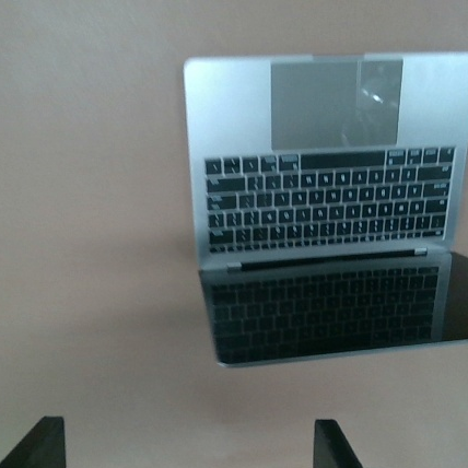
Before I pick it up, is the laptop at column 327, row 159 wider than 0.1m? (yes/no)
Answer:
Yes.
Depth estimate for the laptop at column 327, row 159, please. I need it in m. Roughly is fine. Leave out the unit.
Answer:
0.44
